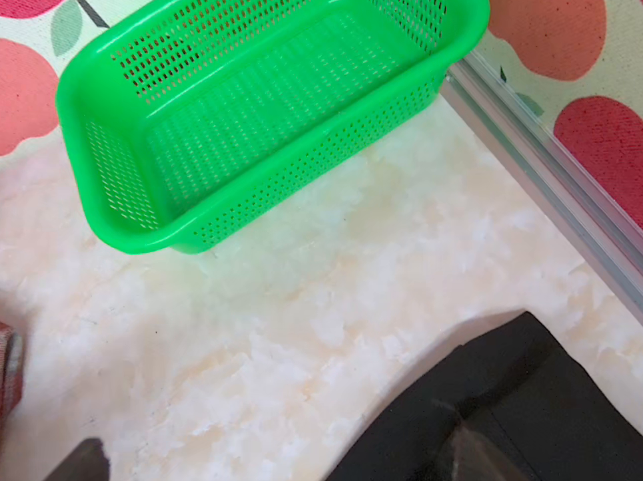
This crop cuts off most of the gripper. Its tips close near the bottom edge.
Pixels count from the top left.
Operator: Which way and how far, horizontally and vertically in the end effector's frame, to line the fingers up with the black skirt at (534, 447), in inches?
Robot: right: 6.2 in; down: 6.0 in
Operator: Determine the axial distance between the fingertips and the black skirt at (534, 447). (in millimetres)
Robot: 122 mm
